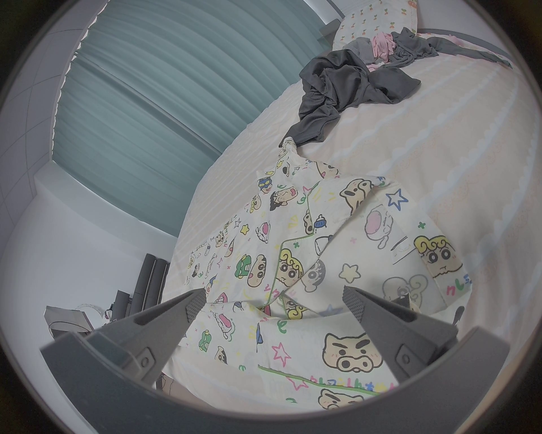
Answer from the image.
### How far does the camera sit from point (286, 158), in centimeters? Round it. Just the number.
31

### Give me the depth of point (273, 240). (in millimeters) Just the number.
224

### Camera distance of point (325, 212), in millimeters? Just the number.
175

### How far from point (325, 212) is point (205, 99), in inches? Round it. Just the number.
59

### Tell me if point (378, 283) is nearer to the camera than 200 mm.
Yes

